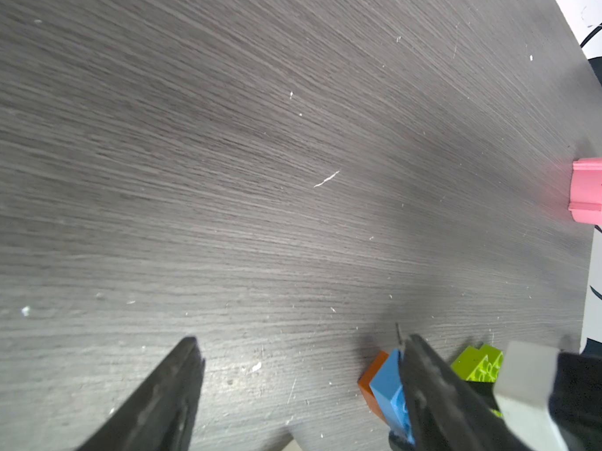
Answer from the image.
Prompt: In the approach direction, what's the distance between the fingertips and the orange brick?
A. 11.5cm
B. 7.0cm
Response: B. 7.0cm

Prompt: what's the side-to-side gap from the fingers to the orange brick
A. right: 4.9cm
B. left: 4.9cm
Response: A. right: 4.9cm

